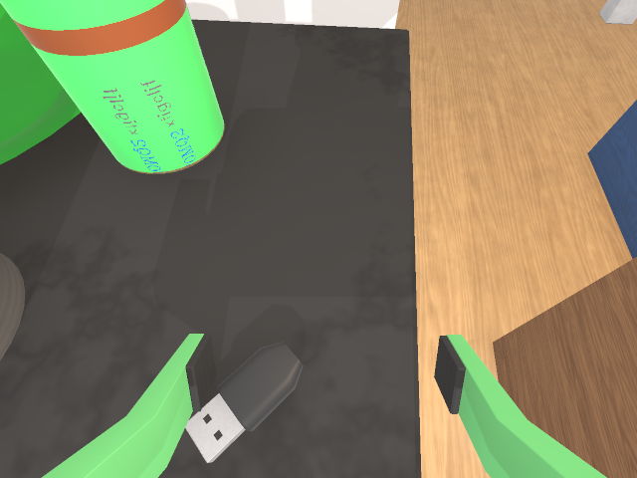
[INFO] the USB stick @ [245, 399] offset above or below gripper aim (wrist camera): down: 0.6 cm
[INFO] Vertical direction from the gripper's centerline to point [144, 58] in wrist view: up
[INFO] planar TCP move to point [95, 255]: left: 9.0 cm / up: 1.8 cm
